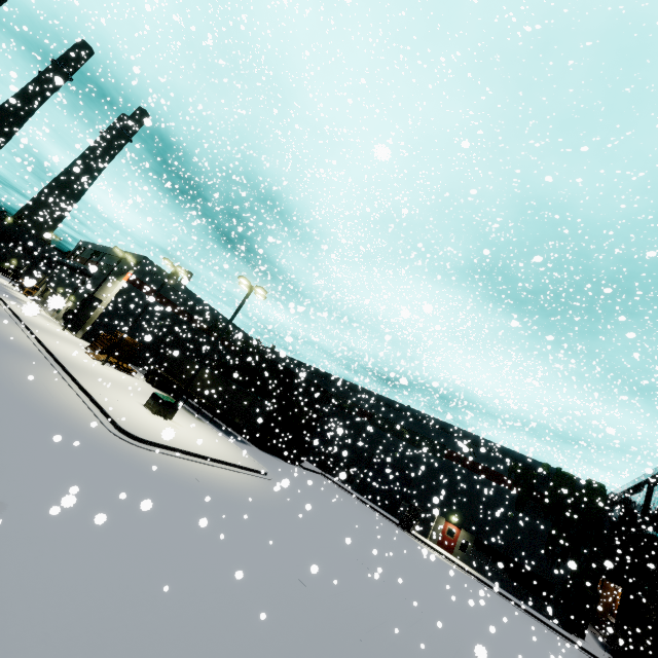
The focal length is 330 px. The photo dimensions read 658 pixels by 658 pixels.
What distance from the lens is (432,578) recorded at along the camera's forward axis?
19.1m

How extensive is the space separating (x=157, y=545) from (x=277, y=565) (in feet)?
13.2

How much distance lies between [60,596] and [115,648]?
124 cm

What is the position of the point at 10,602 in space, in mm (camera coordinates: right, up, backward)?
(-4545, -3914, -4699)

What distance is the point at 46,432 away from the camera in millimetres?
10414

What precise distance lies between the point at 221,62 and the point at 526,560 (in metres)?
34.6

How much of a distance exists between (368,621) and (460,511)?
2511 cm

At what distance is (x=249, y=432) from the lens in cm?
3156

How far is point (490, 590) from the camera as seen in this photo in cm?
2520

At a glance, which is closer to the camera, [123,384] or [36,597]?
[36,597]

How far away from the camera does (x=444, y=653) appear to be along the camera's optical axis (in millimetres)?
10656

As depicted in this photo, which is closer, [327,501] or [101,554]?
[101,554]

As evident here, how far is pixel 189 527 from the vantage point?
9.51 meters

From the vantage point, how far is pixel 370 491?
35.5m

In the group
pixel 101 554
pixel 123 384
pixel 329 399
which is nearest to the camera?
pixel 101 554

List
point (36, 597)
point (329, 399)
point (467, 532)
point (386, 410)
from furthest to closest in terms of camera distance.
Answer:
point (329, 399) → point (386, 410) → point (467, 532) → point (36, 597)

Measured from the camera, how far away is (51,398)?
13.6 meters

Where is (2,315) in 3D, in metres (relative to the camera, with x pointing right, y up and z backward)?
(-24.96, 1.06, -25.16)

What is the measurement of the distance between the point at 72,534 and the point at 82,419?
795 centimetres

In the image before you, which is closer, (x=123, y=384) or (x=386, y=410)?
(x=123, y=384)

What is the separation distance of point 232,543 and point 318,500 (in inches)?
551

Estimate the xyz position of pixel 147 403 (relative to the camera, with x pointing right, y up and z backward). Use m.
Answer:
(-11.12, -4.57, -20.16)

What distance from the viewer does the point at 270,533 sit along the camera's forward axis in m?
12.5
